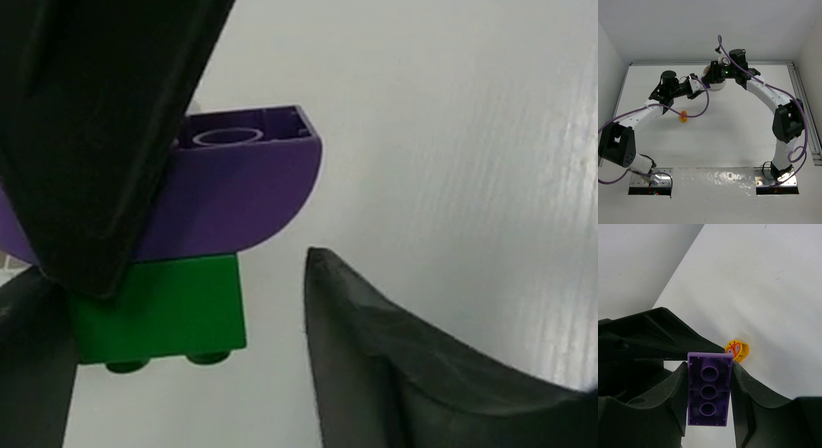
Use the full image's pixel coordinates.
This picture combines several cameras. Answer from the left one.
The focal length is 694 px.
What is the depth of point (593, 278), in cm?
31.0
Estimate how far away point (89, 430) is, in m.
0.400
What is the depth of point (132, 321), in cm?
12.4
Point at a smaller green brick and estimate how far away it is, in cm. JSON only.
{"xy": [161, 319], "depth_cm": 12.4}
